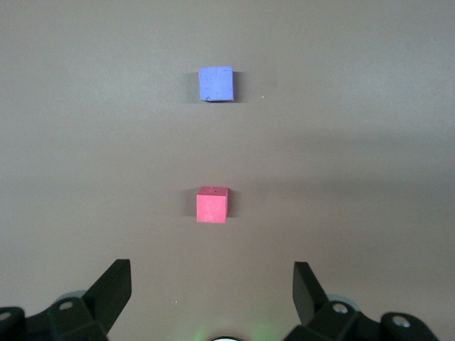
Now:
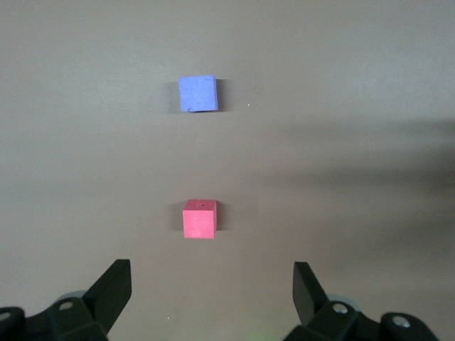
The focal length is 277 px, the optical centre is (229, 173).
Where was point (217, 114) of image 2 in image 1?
[232, 104]
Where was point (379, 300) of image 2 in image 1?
[381, 291]
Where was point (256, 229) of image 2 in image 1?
[265, 217]
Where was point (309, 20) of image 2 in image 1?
[323, 19]
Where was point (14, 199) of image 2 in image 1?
[34, 181]
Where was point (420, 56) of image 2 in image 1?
[427, 56]
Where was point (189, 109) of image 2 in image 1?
[207, 98]
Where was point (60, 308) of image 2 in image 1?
on the gripper
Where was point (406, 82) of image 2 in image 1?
[413, 80]
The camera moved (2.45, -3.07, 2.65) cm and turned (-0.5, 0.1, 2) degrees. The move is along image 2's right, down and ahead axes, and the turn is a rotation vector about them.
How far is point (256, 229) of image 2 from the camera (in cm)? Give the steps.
In image 1: (265, 217)
Lens distortion: small
With the camera's turn undone = (265, 217) rotated by (0.5, -0.1, -2) degrees = (266, 213)
Disparity in y = 213 - 229 = -16 px
Pixels from centre = 213 - 173 = 40 px
Depth = (focal length * move down - pixels from centre * move ahead) / disparity = (277 * (-3.07) - 40 * 2.65) / (-16) = (-850.39 - 106) / (-16) = -956.39 / (-16) = 59.8 cm
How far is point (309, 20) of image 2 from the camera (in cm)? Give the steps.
In image 1: (323, 19)
Lens distortion: small
With the camera's turn undone = (323, 19) rotated by (0.5, -0.1, -2) degrees = (317, 13)
Disparity in x = 317 - 309 = 8 px, too small to triangulate
Depth ≈ 49.6 cm
